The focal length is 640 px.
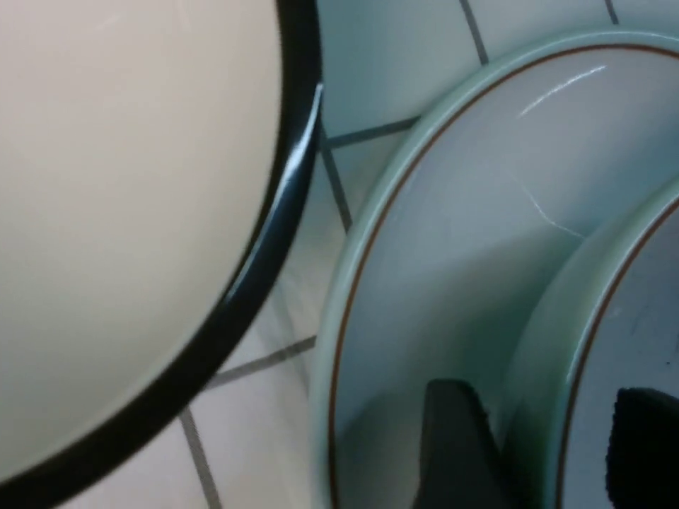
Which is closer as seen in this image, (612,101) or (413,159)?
(413,159)

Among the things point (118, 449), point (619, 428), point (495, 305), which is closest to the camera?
point (118, 449)

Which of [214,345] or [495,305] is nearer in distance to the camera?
[214,345]

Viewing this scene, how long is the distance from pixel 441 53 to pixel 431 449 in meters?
0.091

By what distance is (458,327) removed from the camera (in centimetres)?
12.8

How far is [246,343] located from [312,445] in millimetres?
23

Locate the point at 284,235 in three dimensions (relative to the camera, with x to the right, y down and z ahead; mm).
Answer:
(-6, -2, 71)

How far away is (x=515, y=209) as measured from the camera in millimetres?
135

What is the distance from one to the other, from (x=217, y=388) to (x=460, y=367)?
4.8cm

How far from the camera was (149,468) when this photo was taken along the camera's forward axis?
0.112 m

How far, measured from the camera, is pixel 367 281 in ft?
0.385

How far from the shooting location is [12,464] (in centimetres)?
6.4

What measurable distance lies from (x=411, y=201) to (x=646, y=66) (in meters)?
0.068

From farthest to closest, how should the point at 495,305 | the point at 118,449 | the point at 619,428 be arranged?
the point at 495,305 > the point at 619,428 > the point at 118,449

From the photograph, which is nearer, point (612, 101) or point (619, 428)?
point (619, 428)

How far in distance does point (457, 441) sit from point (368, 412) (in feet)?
0.092

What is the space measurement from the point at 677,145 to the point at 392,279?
0.085 m

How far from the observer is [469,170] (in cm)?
12.8

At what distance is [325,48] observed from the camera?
0.132m

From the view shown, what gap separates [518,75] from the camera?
131 millimetres

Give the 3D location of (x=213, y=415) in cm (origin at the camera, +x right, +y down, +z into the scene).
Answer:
(-2.3, 3.0, 11.7)

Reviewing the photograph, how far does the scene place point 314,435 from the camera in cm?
12.0

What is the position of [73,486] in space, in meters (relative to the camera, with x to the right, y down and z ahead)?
(-0.026, 0.023, 0.061)
